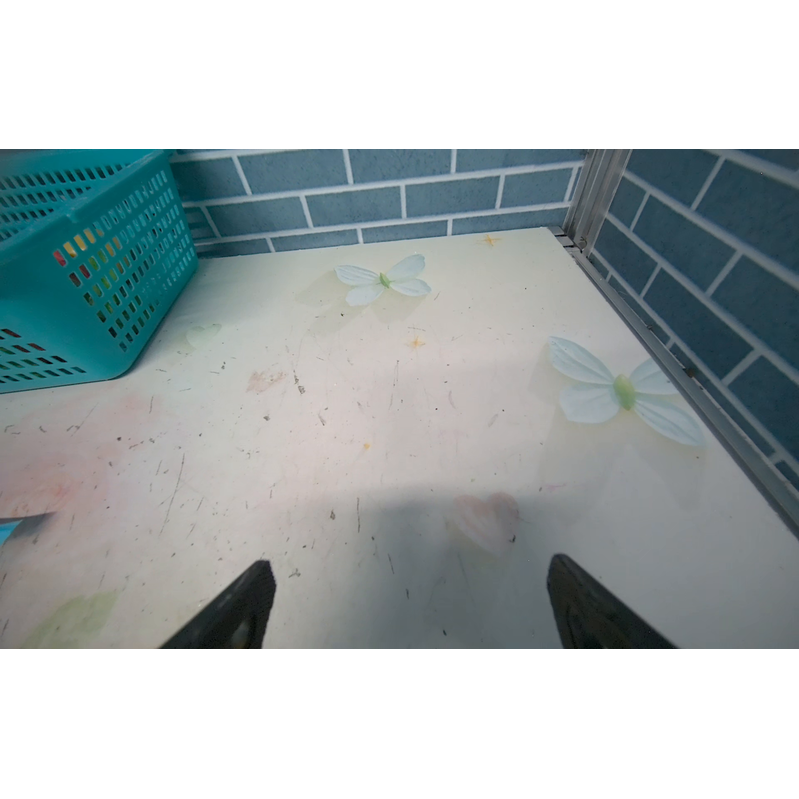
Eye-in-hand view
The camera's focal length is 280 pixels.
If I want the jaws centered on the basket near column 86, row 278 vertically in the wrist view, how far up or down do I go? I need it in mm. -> Should be 76 millimetres up.
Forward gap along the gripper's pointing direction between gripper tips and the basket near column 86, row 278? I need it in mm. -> Roughly 162 millimetres ahead of the tips.
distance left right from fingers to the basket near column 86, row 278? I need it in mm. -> I'd say 227 millimetres to the left.
